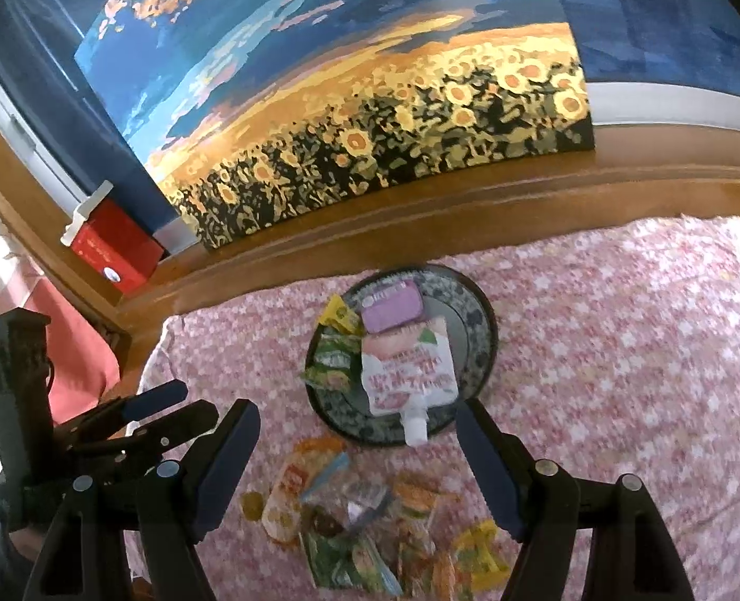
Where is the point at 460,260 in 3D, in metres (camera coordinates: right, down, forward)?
(0.084, -0.038, 0.291)

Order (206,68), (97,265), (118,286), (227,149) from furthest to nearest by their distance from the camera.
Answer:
(118,286)
(97,265)
(227,149)
(206,68)

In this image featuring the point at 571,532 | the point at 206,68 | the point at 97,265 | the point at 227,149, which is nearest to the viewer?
the point at 571,532

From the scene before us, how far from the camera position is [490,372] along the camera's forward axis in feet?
0.720

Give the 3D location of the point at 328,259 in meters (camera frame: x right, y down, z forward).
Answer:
(-0.043, -0.044, 0.339)

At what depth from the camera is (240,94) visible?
253mm

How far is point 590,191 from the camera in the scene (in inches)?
8.37

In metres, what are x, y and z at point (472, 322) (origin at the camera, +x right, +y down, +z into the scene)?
(0.086, 0.018, 0.262)

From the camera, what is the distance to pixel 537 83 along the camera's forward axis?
19.6 centimetres

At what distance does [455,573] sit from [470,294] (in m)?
0.218

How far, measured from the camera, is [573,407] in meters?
0.185

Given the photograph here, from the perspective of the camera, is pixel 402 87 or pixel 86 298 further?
pixel 86 298

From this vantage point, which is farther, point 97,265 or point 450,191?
point 97,265

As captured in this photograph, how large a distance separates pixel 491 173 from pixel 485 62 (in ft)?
0.333

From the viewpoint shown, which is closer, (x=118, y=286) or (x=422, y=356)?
(x=422, y=356)

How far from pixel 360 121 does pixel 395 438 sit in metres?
0.270

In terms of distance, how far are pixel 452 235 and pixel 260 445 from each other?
0.271 meters

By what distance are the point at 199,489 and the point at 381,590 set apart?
165 millimetres

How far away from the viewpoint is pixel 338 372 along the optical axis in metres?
0.256

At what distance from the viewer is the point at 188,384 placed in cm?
39.0

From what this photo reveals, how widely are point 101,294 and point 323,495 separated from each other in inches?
27.03

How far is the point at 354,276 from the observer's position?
342 mm

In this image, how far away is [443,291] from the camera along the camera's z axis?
0.294 metres
